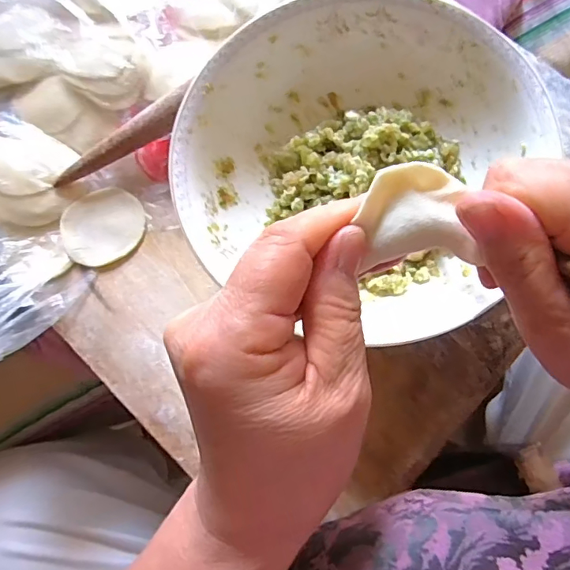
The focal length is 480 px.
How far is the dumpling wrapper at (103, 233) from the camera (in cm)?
33.4
